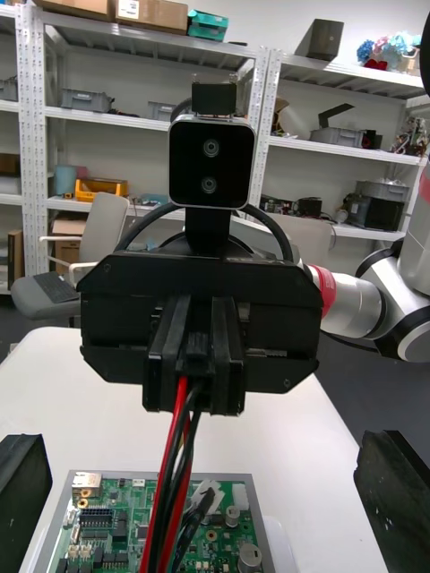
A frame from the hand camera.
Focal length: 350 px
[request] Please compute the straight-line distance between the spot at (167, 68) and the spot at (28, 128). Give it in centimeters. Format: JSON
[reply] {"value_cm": 105.6}
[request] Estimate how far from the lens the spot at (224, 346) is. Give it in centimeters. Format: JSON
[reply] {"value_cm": 11.4}
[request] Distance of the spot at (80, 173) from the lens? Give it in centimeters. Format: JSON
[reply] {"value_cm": 255.2}
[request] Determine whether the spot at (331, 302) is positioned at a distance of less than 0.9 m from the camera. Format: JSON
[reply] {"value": true}
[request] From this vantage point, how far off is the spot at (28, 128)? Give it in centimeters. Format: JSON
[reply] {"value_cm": 213.9}
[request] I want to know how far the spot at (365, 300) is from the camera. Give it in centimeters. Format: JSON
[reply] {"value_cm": 38.4}
